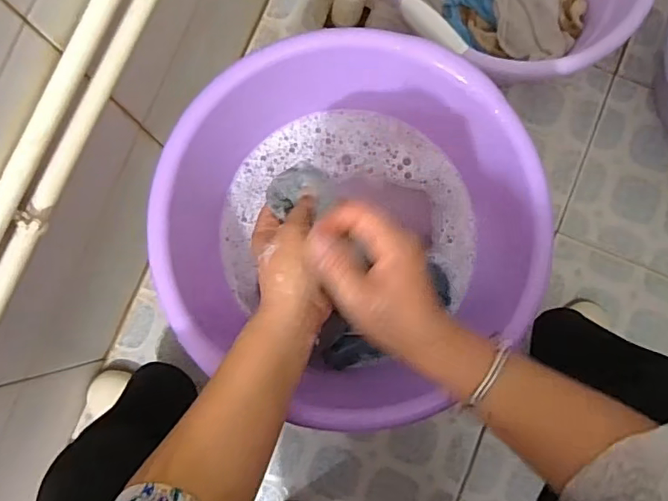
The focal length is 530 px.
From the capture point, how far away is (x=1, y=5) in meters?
0.381

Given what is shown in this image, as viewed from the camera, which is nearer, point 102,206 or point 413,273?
point 413,273

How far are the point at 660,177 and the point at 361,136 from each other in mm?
586

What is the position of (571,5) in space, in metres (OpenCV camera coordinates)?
(0.388, -0.400, 0.864)

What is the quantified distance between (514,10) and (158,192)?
2.189ft

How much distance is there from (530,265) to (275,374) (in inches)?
10.27

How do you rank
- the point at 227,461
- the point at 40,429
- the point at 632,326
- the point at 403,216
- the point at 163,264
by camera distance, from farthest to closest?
the point at 632,326 → the point at 40,429 → the point at 403,216 → the point at 163,264 → the point at 227,461

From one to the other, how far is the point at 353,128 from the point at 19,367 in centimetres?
46.8

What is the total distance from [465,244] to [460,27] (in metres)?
0.454

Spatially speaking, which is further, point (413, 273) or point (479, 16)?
point (479, 16)

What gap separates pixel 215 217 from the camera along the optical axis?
1.910ft

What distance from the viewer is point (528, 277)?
0.491m

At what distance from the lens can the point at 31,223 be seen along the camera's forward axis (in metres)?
0.465

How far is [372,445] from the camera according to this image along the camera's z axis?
86.5cm

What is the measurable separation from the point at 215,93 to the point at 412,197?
24.3 centimetres

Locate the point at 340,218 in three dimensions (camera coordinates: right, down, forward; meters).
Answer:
(0.004, -0.022, 0.365)

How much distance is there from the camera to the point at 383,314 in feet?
1.165

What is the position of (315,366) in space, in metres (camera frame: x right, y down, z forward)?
(-0.019, 0.122, 0.563)

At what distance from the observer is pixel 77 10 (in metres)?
0.460

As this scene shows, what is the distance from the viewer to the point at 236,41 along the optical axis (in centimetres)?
84.0

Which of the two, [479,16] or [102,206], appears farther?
[479,16]

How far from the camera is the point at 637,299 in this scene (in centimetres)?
85.4

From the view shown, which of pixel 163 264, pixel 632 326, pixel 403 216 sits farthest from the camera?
pixel 632 326
